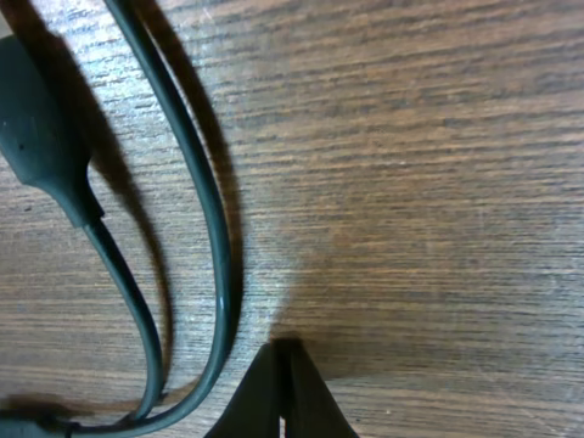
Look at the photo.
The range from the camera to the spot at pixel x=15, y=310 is 11.2 cm.
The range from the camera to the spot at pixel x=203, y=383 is 10.0 cm.
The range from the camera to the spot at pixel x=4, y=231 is 10.0 cm.
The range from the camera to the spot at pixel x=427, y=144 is 6.9 cm.
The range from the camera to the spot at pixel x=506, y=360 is 8.3 cm.
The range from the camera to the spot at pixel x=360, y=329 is 8.8 cm.
